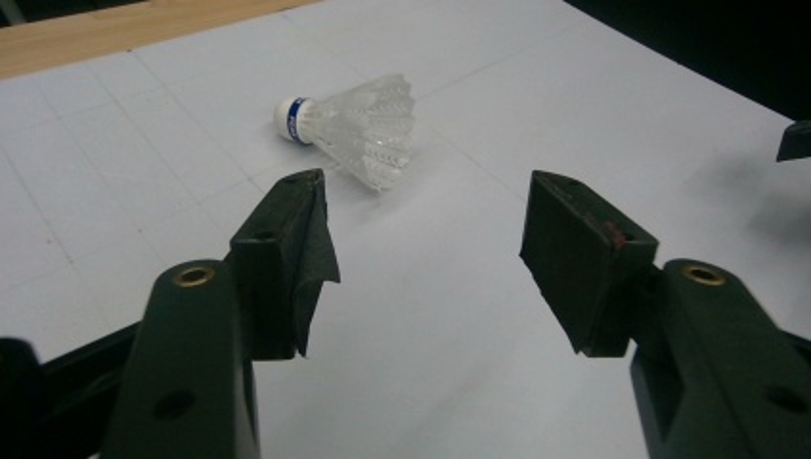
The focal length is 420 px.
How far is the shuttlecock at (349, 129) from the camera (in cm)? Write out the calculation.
True size ≈ 4.9 cm
Edges: (340, 94), (363, 185)
Size in the image = √((363 − 340)² + (185 − 94)²) = 94 px
Depth = focal length × true size / size in the image = 420 × 4.9 / 94 = 21.9 cm
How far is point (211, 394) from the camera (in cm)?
5.3
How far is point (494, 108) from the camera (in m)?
0.313
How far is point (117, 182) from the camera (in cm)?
21.8
